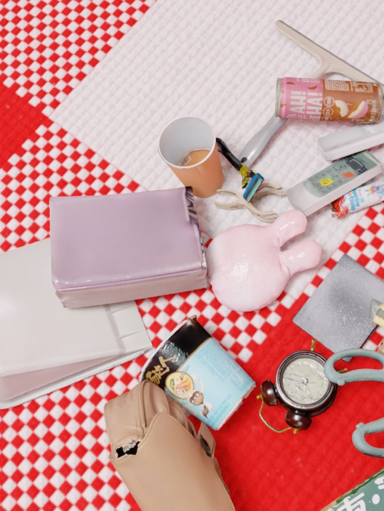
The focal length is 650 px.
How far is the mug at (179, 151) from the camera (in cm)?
91.1
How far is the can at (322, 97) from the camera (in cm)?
92.2
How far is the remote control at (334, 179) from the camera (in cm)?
91.8
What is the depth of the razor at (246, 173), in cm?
94.0
